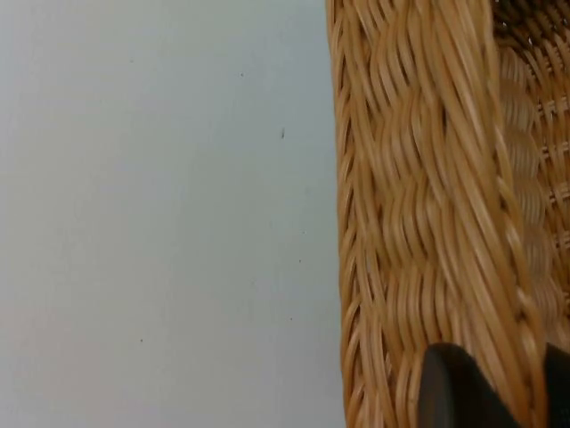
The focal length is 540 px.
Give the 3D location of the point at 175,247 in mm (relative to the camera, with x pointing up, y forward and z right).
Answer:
(-12, 290, -60)

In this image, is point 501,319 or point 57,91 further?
point 57,91

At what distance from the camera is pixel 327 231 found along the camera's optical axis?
0.351 metres

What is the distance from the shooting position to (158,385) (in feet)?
0.882

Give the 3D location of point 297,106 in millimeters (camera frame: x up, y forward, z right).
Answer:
(78, 362, 6)

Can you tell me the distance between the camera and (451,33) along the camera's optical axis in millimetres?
133

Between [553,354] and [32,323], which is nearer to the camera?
[553,354]

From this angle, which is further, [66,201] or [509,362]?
[66,201]

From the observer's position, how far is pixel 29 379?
239 mm

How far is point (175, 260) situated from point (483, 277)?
0.199 m

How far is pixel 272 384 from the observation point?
303mm

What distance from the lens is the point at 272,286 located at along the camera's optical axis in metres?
0.318

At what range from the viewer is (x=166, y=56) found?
0.315 metres

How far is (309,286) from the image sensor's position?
0.332 metres

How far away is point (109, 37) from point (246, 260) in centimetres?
14.2

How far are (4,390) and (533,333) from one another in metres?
0.213
